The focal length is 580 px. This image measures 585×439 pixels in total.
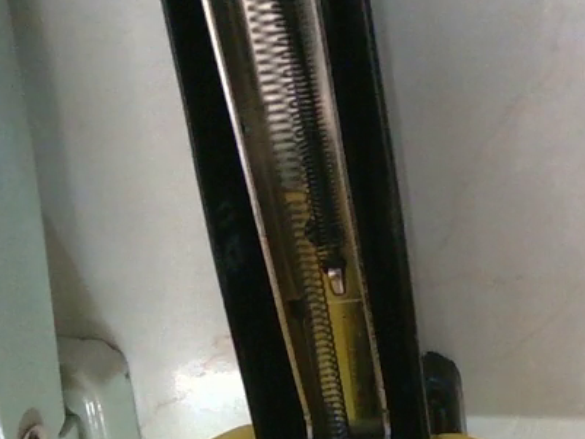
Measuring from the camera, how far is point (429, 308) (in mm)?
94

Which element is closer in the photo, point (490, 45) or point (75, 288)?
point (490, 45)

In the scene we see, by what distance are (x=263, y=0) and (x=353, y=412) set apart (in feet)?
0.173

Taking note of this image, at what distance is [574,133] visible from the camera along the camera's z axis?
3.19 inches

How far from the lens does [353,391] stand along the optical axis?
0.075m

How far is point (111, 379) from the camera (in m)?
0.109

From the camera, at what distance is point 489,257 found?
3.51 inches

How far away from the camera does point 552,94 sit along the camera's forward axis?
0.263 ft

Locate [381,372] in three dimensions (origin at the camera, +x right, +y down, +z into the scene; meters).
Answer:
(0.012, 0.020, 0.074)

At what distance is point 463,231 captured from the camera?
89 millimetres

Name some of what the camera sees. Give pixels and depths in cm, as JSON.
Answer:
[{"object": "spring channel", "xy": [307, 184], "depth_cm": 7.0}]

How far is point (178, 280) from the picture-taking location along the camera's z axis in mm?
103

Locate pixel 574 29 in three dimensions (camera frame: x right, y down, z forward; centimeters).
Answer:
(3.9, -2.6, 7.7)

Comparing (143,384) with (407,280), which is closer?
(407,280)

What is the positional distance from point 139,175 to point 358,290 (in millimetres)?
46
